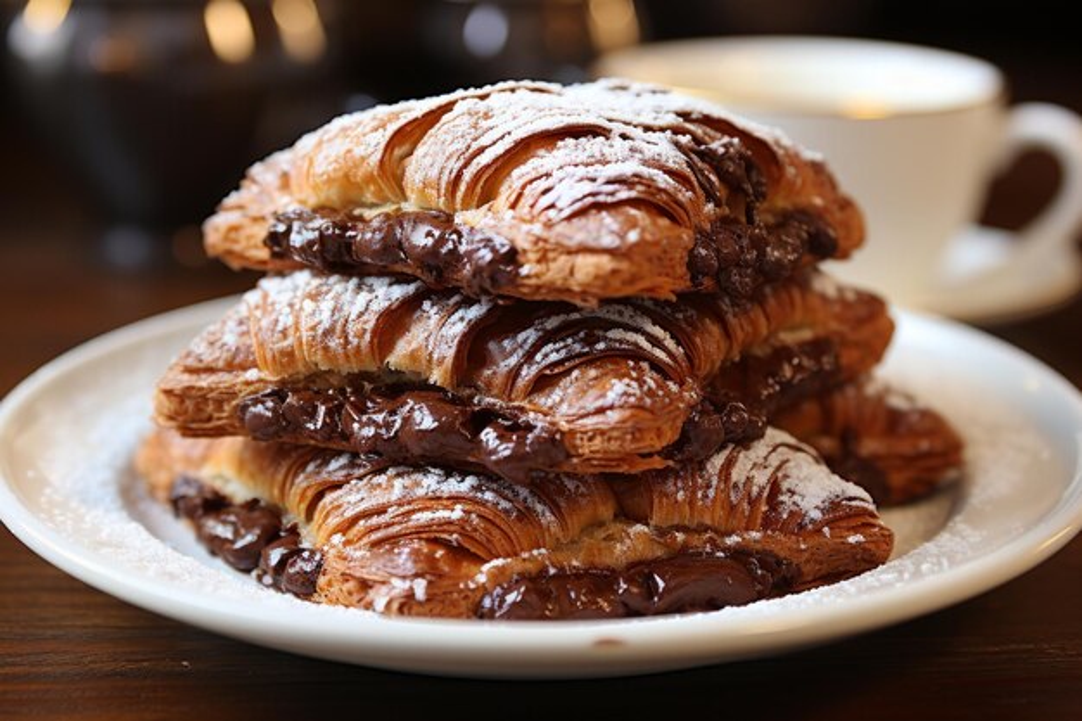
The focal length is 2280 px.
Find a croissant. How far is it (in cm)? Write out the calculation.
Location: (521, 528)
Endpoints: (158, 497), (889, 543)
Size in the image = √((889 − 158)² + (543 − 497)²) = 732 px
Physical size ≈ 12.5 cm
Distance from the camera = focal length × physical size / size in the image = 2280 × 12.5 / 732 = 38.9 cm
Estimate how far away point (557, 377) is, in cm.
38.1
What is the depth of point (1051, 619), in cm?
40.3
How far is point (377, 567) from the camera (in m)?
0.374
